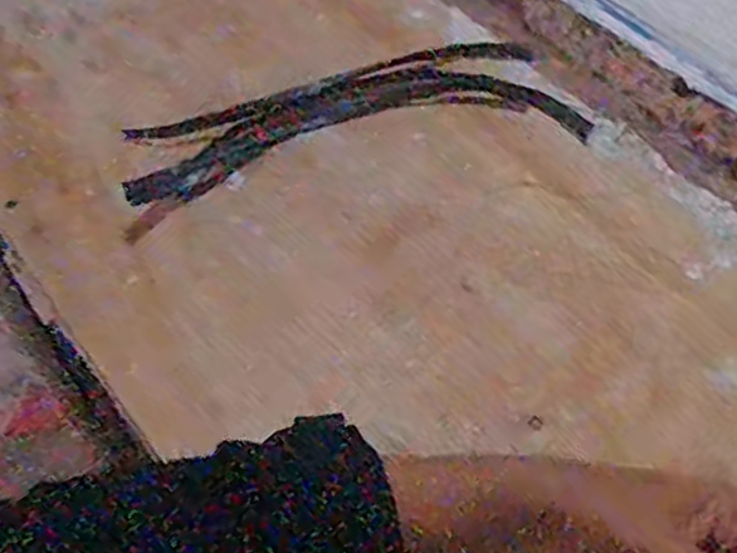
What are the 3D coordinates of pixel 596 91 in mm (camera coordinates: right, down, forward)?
(156, -127, 571)

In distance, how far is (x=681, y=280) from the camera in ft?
1.637

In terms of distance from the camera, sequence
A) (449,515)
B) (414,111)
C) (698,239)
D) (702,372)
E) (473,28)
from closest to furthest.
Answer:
(449,515)
(702,372)
(698,239)
(414,111)
(473,28)

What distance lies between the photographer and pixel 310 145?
1.809ft

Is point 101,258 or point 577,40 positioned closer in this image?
point 101,258

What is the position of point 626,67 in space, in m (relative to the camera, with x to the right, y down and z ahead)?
(0.172, -0.140, 0.557)

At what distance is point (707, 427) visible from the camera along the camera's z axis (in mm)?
449

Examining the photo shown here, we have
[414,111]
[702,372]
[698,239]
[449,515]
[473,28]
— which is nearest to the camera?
[449,515]

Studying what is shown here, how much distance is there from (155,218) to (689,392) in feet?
1.078

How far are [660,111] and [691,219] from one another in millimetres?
84

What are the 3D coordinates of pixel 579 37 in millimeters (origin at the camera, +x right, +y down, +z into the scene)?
(146, -167, 578)

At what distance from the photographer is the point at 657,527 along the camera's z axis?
41.0 cm

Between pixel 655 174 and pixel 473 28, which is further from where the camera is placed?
pixel 473 28

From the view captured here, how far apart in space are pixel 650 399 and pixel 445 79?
263 mm

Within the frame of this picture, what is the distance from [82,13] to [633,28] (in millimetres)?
436

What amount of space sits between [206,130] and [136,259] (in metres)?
0.105

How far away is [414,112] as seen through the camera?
0.572 metres

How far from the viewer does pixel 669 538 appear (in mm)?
407

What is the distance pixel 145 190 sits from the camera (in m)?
0.514

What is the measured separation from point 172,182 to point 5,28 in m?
0.190

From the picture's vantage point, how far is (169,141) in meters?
0.538

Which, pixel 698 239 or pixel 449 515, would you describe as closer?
pixel 449 515

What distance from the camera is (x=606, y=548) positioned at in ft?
1.310
